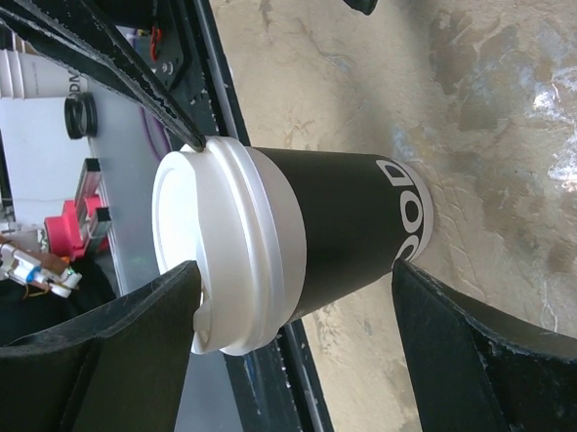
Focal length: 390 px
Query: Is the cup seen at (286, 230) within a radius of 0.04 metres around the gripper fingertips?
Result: yes
